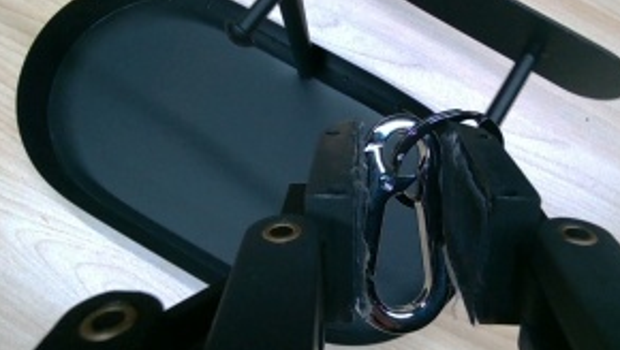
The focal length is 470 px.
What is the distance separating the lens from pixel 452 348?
287 mm

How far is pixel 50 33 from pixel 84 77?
0.033 m

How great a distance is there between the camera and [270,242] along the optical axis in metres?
0.075

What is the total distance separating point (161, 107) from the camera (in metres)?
0.319

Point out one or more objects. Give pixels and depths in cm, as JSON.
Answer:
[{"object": "silver carabiner", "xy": [398, 242], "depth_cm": 29.4}, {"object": "end peg", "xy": [514, 84], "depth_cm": 11.0}, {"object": "tray", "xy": [146, 122], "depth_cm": 31.9}]

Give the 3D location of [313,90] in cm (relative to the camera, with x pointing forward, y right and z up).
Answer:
(31.1, 0.3, 5.7)

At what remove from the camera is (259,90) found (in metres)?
0.315

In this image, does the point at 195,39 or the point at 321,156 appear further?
the point at 195,39

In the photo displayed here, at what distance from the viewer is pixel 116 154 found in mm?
318

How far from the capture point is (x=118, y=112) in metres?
0.321

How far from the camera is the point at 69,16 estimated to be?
1.009ft

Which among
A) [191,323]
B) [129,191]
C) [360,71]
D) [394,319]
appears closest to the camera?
[191,323]

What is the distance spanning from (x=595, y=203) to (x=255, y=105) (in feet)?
0.775

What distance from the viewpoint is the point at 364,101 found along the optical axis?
12.04 inches

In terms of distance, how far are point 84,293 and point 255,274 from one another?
11.08 inches

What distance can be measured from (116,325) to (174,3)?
29.7cm

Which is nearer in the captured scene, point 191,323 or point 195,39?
point 191,323

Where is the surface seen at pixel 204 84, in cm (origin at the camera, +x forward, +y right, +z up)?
(31.9, -7.0, 6.1)
